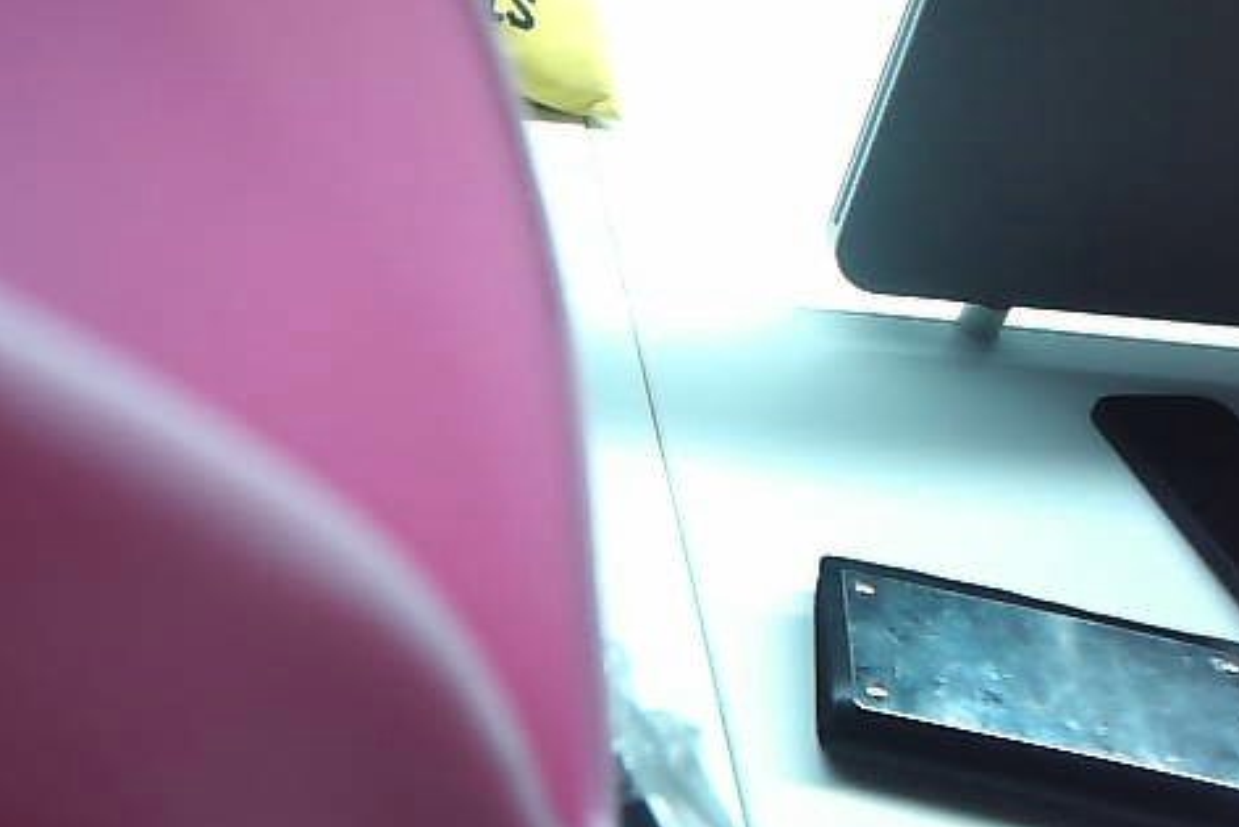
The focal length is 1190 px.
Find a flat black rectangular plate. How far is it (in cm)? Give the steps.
Position in the image: (1061, 697)
Opposite edges: (1047, 823), (1092, 616)
Size in pixels = √((1092 - 1047)² + (823 - 616)²) = 212 px
Real size ≈ 7.8 cm
Depth = focal length × real size / size in pixels = 1190 × 7.8 / 212 = 43.8 cm
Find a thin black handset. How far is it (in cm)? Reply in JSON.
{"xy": [1235, 526], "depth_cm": 53.5}
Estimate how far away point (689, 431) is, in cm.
55.0
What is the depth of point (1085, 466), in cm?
57.6
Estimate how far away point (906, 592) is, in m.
0.45
